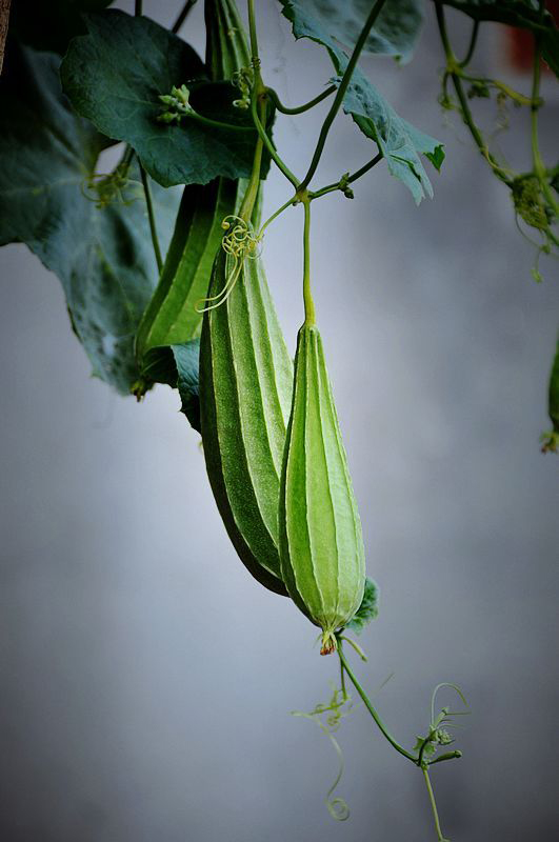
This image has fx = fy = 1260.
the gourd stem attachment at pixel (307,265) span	0.079 m
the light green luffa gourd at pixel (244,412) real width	0.052 m
